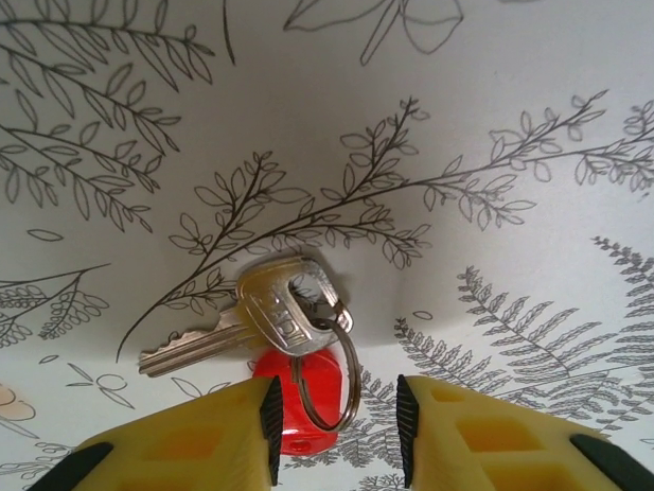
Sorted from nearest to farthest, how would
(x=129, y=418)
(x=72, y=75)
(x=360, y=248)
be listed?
(x=72, y=75) < (x=360, y=248) < (x=129, y=418)

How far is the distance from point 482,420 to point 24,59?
9.2 centimetres

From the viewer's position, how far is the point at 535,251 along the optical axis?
8.8cm

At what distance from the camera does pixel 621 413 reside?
0.424 ft

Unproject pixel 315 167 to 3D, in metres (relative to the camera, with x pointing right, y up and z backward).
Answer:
(-0.002, 0.014, -0.074)

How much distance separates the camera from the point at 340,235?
0.271 feet

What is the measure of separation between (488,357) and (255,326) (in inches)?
2.42

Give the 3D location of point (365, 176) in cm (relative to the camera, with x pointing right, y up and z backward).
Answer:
(0.7, 1.3, -7.5)

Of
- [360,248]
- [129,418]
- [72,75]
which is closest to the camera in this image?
[72,75]

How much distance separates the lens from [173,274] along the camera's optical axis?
0.279ft

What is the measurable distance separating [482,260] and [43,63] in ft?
0.282

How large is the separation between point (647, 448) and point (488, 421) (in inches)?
4.73

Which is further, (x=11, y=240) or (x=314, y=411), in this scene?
(x=314, y=411)

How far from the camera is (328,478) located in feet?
0.458

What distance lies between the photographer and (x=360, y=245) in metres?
0.084

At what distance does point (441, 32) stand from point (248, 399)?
72 millimetres

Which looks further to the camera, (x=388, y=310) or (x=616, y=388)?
(x=616, y=388)

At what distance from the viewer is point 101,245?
0.080 m

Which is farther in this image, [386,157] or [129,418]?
[129,418]

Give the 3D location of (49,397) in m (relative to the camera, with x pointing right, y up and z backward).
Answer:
(-0.070, -0.038, -0.105)

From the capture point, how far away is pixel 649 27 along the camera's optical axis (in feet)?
0.209

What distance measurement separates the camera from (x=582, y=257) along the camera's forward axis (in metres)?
0.090

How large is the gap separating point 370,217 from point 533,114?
0.112 ft
